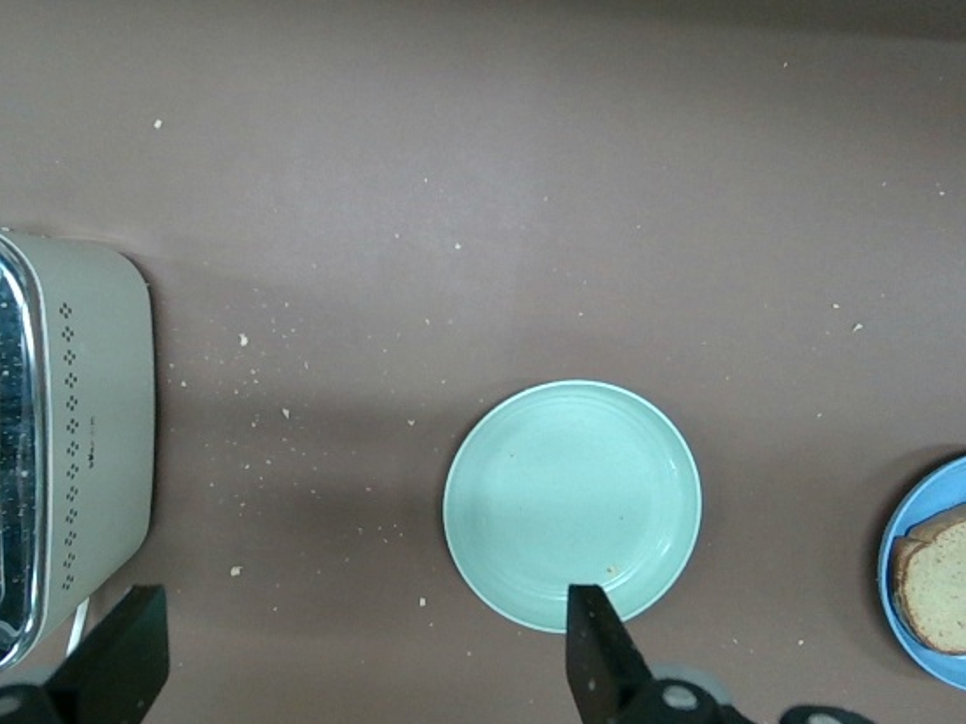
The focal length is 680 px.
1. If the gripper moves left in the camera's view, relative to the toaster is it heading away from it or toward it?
Toward it
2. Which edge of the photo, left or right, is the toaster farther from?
Right
